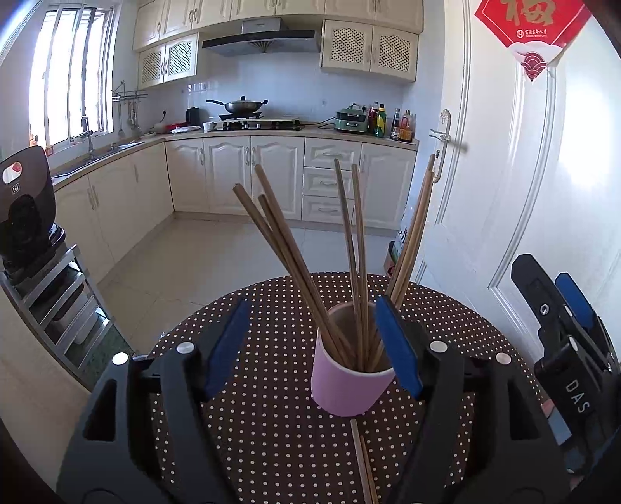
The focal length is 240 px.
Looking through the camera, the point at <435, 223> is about 67.5 centimetres away.
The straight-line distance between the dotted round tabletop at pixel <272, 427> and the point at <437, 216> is 68.9 centimetres.
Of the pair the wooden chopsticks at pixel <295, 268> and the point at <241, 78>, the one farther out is the point at <241, 78>.
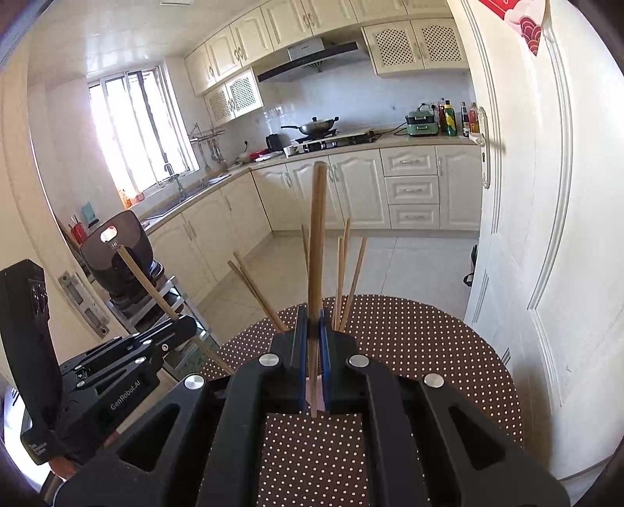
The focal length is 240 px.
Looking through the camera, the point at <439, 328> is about 33.5 centimetres away.
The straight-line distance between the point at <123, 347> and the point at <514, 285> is 67.0 centimetres.
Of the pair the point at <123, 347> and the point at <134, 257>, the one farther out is the point at <134, 257>.
